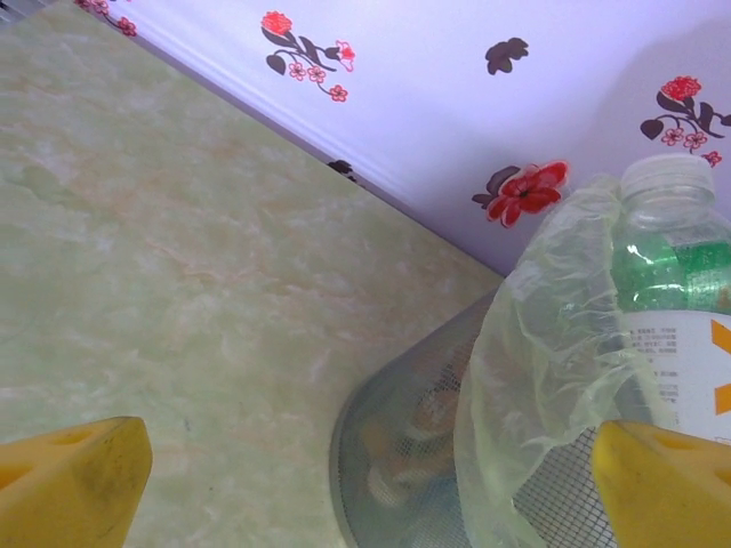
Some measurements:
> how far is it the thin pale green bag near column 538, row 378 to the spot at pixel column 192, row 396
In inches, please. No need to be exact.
About 10 inches
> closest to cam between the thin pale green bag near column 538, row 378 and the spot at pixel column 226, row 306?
The thin pale green bag near column 538, row 378
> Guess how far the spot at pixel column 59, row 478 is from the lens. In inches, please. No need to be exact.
About 3 inches
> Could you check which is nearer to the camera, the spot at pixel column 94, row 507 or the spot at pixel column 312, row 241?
The spot at pixel column 94, row 507
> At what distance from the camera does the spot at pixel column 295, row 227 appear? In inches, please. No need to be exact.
About 19 inches
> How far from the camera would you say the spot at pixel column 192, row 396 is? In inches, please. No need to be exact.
About 14 inches
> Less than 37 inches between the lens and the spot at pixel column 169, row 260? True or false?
True
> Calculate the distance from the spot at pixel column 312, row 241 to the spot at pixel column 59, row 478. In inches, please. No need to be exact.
About 17 inches
